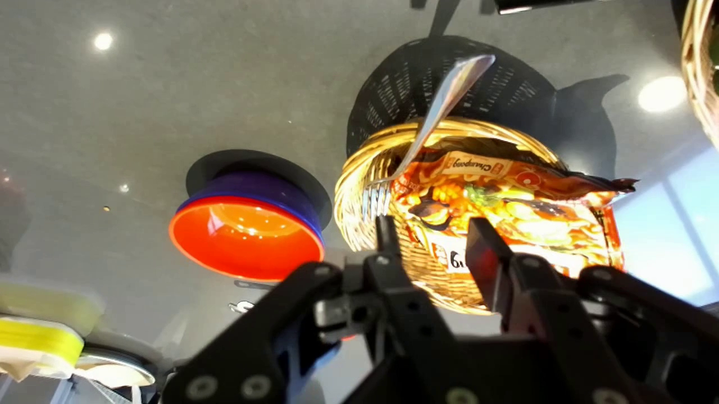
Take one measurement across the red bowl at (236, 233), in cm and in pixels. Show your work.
Physical size ≈ 14.1 cm
Edge pixels: (169, 226), (323, 250)
Size in pixels = √((323 - 169)² + (250 - 226)²) = 156 px
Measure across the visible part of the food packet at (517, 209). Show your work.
Physical size ≈ 13.9 cm
Edge pixels: (397, 209), (611, 209)
Size in pixels = 611 - 397 = 214 px
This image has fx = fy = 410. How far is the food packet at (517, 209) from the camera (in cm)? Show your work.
Depth = focal length × physical size / size in pixels = 410 × 13.9 / 214 = 26.6 cm
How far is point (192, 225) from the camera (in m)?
0.393
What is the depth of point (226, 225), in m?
0.425
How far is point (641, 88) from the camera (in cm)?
27.7
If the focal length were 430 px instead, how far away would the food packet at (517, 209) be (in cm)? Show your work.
Depth = focal length × physical size / size in pixels = 430 × 13.9 / 214 = 27.9 cm
